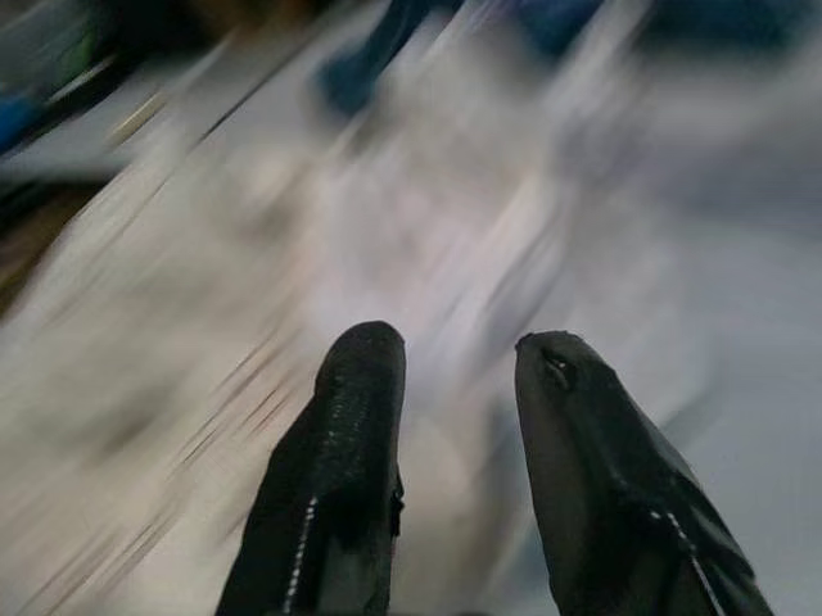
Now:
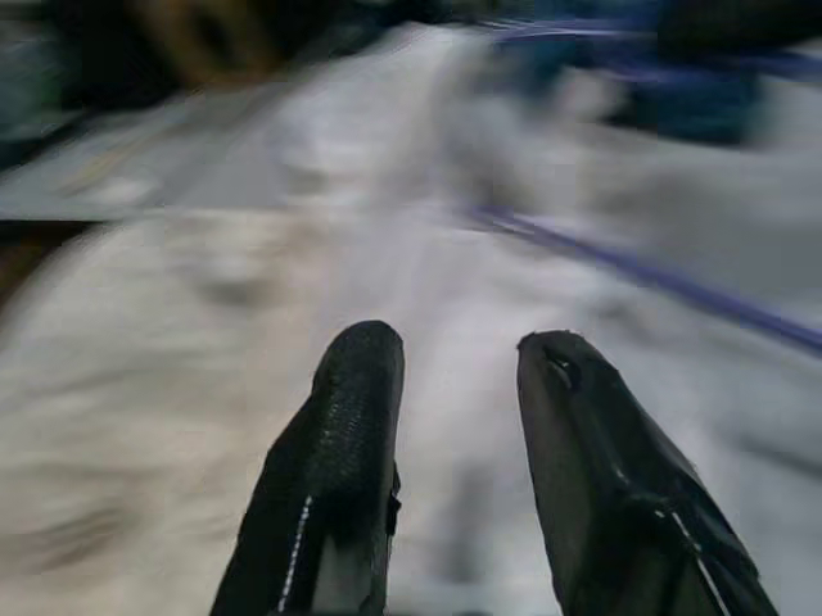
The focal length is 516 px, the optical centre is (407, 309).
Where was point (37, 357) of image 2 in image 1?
[79, 278]
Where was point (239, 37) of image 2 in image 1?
out of view
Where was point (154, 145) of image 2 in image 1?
[187, 95]
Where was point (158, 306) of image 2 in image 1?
[188, 233]
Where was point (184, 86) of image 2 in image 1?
[215, 37]
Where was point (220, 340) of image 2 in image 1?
[245, 266]
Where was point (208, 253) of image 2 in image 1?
[235, 186]
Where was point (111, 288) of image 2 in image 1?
[144, 217]
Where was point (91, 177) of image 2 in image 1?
[127, 127]
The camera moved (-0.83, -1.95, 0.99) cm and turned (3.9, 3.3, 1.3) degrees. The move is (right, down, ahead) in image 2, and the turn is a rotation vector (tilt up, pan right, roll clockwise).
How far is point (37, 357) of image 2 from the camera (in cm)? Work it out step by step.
Match in image 1: (79, 278)
Lens distortion: small
With the camera's turn undone = (79, 278) rotated by (-3.9, -3.3, -1.3) degrees = (36, 321)
Parallax in y = 321 - 357 = -36 px
Pixels from centre = 321 - 309 = 12 px
Depth = (focal length * move down - pixels from centre * move ahead) / parallax = (516 * (-1.95) - 12 * 0.99) / (-36) = (-1006.2 - 11.88) / (-36) = -1018.08 / (-36) = 28.3 cm
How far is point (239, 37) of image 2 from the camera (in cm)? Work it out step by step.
Match in image 1: out of view, so can't triangulate
Depth: about 82.9 cm
